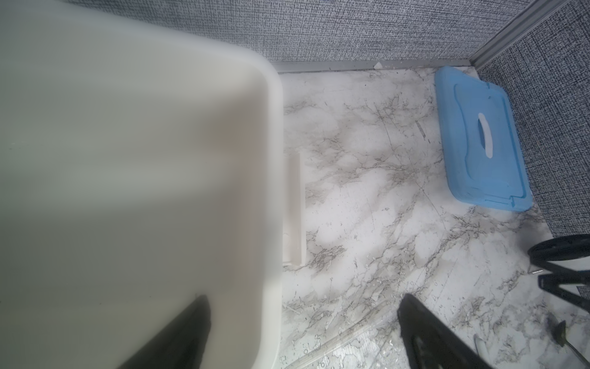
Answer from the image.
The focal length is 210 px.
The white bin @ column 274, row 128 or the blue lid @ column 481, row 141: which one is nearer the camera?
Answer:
The white bin.
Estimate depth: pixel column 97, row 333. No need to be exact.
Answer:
Approximately 0.23 meters.
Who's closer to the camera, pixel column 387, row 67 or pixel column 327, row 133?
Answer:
Pixel column 327, row 133.
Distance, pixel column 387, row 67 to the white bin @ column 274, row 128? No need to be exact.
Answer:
Approximately 0.45 meters.
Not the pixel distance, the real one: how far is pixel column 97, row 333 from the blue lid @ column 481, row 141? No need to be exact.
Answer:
Approximately 0.75 meters.
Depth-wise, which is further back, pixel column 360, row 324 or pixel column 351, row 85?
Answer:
Pixel column 351, row 85.
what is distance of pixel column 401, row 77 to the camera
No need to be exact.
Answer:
Approximately 0.48 meters.
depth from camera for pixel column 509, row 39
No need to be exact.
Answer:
Approximately 0.55 meters.
